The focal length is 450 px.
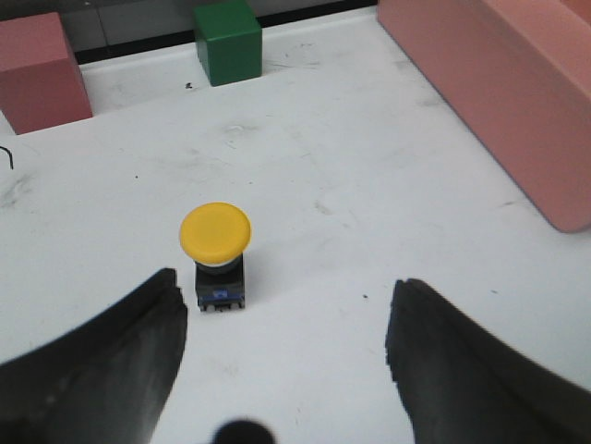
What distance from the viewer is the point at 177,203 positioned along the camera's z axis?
1.103 feet

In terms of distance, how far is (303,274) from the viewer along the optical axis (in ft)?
1.013

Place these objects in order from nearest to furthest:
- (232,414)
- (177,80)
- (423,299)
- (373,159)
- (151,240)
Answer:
(423,299) < (232,414) < (151,240) < (373,159) < (177,80)

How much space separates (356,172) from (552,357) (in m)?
0.182

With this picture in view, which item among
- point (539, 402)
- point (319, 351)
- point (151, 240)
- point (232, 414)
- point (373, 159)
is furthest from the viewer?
point (373, 159)

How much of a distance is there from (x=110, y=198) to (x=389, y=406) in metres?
0.236

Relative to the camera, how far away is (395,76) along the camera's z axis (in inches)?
17.12

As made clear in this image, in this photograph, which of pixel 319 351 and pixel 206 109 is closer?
pixel 319 351

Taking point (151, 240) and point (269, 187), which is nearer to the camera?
point (151, 240)

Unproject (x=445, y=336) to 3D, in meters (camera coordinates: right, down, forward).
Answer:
(0.029, 0.027, 0.090)

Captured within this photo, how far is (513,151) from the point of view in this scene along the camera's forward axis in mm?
356

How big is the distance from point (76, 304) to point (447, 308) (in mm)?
259

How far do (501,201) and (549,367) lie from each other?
127 millimetres

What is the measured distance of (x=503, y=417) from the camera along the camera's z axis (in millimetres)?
71

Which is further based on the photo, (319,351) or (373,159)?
(373,159)

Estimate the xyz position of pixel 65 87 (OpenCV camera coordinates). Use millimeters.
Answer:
(-176, -87, 348)

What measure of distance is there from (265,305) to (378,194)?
4.95 inches

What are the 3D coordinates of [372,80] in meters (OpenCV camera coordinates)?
(0.072, -0.114, 0.429)

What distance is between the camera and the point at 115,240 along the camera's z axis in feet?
1.032

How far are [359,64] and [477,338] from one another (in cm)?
39.1

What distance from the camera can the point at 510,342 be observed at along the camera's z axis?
291 millimetres

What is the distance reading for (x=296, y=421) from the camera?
256 millimetres

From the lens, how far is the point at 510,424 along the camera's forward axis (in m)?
0.069
